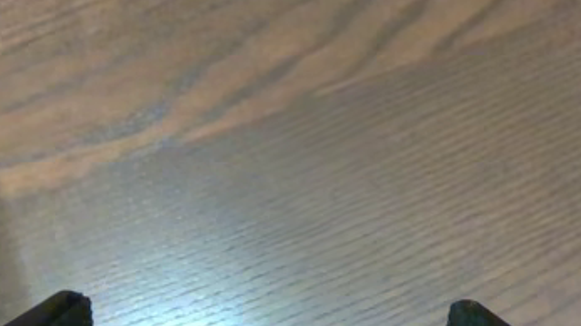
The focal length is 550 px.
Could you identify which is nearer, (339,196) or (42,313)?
(42,313)

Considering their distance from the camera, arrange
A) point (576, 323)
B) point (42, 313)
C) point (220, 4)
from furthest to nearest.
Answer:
point (576, 323) → point (220, 4) → point (42, 313)

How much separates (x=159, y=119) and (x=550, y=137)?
207mm

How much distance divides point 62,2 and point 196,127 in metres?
0.097

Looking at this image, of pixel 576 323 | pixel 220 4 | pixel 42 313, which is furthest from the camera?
pixel 576 323

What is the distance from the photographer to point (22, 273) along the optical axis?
290mm

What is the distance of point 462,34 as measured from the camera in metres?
0.286

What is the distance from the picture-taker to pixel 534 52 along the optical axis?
28.8 cm

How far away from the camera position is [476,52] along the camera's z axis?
0.942 ft

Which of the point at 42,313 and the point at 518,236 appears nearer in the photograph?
the point at 42,313

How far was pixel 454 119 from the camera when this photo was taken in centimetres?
29.0

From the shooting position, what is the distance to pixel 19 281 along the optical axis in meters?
0.291

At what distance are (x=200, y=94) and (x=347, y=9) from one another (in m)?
0.089

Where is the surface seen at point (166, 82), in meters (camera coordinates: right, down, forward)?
(-0.066, -0.043, 0.284)

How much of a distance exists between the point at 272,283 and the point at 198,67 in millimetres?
122

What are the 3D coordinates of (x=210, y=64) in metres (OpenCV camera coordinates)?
(-0.043, -0.052, 0.284)

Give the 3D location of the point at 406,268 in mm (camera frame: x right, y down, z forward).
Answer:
(61, 56, 296)

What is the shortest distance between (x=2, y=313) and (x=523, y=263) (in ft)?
0.929

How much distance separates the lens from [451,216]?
0.295 meters

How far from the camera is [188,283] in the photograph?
0.294 metres

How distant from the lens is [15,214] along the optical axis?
0.287m

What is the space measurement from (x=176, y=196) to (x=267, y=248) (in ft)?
0.183
